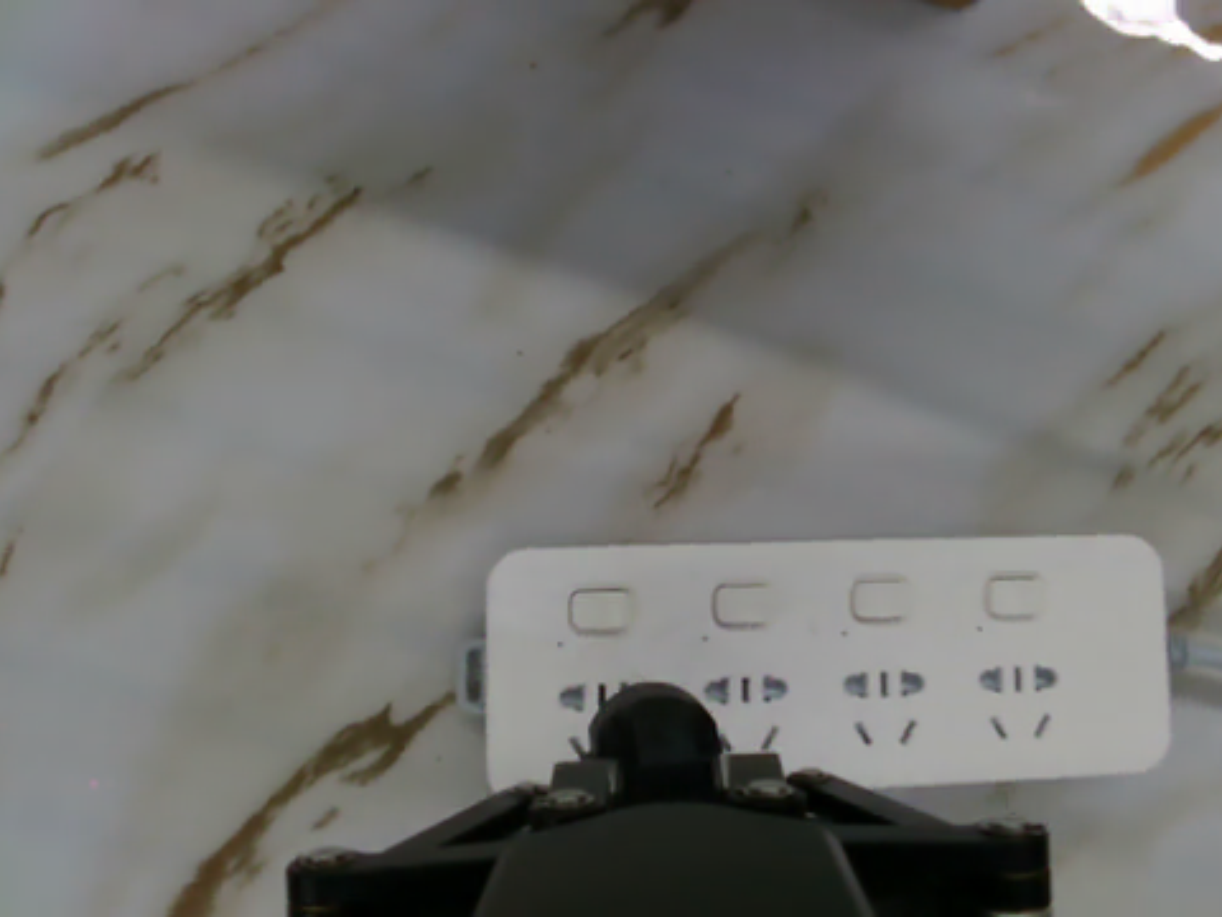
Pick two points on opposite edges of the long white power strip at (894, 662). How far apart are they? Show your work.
Physical size ≈ 20.6 cm
Endpoints: (488, 670), (1168, 657)
Apparent size = √((1168 − 488)² + (670 − 657)²) = 680 px
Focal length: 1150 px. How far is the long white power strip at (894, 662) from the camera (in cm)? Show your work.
Distance from the camera = focal length × physical size ÷ apparent size = 1150 × 20.6 ÷ 680 = 34.8 cm
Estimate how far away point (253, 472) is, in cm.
34.4
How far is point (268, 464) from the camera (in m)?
0.34
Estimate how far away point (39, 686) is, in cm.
33.0
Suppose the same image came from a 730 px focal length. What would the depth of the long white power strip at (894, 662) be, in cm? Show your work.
Distance from the camera = focal length × physical size ÷ apparent size = 730 × 20.6 ÷ 680 = 22.1 cm
